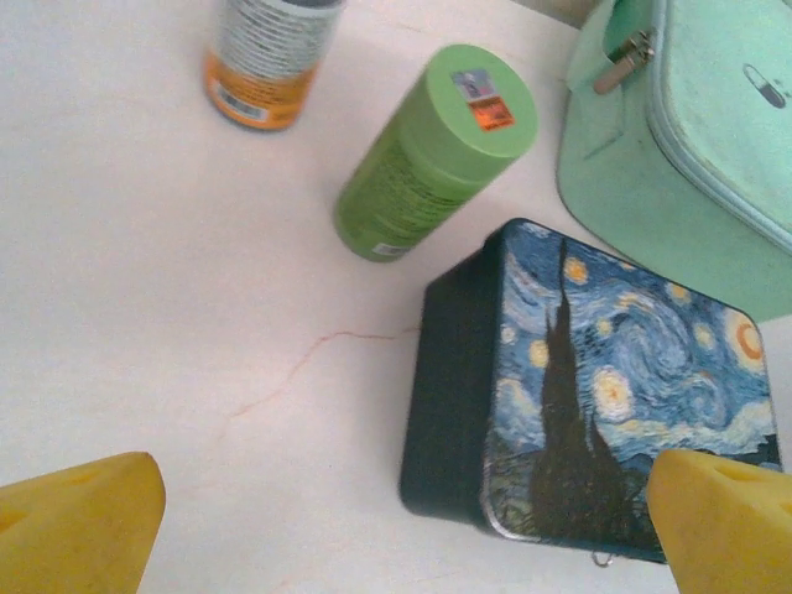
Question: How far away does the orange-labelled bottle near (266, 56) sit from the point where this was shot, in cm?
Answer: 20.6 centimetres, roughly.

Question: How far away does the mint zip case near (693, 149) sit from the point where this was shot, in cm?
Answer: 26.3 centimetres, roughly.

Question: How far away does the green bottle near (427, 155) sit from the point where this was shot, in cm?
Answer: 18.0 centimetres, roughly.

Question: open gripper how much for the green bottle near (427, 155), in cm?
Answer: Somewhere near 4.5 centimetres.

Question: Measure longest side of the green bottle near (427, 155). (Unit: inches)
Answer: I'd put the green bottle near (427, 155) at 4.4 inches.

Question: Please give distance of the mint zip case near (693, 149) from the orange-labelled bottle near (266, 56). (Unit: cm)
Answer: That's roughly 22.6 centimetres.

